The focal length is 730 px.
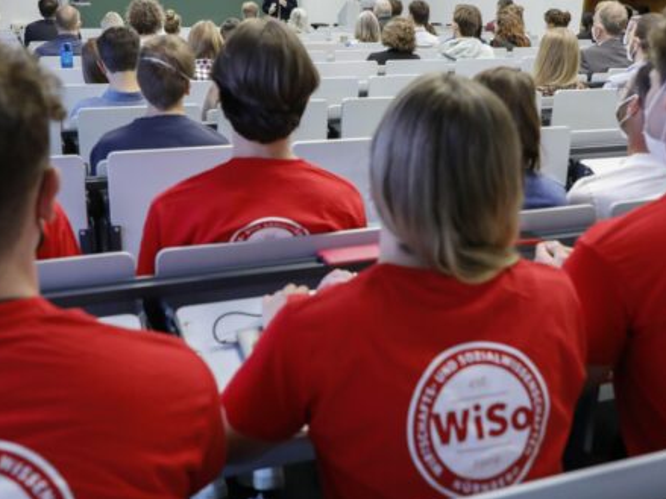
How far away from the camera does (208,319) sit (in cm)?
150

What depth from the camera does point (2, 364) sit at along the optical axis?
75 centimetres

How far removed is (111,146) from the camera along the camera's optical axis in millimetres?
2788

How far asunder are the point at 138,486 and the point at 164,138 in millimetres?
2073

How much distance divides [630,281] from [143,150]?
5.83 ft

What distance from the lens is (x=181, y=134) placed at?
2746 mm

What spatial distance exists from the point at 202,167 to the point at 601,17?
446 cm

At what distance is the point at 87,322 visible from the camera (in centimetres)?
84

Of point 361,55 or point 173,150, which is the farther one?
point 361,55

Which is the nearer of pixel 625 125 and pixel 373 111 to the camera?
pixel 625 125

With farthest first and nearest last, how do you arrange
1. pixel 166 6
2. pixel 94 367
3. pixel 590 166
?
1. pixel 166 6
2. pixel 590 166
3. pixel 94 367

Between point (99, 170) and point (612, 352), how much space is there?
6.68 ft

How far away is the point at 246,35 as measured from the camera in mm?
1817

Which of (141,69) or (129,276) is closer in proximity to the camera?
(129,276)

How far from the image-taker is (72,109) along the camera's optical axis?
4059 millimetres

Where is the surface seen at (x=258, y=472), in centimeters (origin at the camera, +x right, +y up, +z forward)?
(-21, -61, 204)

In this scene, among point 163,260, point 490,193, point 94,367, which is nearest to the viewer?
point 94,367

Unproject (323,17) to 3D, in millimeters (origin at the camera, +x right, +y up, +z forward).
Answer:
(-177, 4388, 13685)

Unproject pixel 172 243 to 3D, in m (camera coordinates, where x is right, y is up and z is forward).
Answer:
(-0.40, 0.02, 1.83)

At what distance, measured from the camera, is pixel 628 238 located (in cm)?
126

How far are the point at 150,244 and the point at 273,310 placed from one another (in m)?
0.63

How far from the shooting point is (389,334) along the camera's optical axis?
1.00 metres

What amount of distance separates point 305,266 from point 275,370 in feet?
1.82
